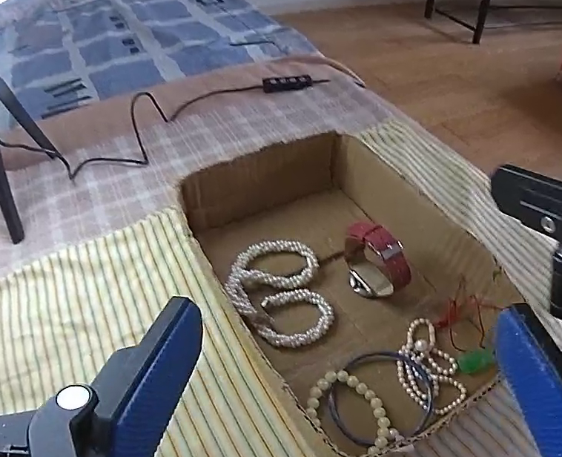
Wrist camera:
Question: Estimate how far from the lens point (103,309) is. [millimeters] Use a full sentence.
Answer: Point (103,309) appears at a camera distance of 346 mm.

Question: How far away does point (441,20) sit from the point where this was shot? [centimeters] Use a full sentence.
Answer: Looking through the camera, point (441,20) is about 183.1 cm away.

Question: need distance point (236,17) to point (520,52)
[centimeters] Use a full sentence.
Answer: As the crow flies, point (236,17) to point (520,52) is 135.4 cm.

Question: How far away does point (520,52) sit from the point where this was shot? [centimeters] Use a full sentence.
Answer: The distance from the camera to point (520,52) is 162.1 cm.

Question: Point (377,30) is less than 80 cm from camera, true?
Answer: no

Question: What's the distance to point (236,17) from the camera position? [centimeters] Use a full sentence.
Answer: Relative to the camera, point (236,17) sits at a depth of 88.6 cm.

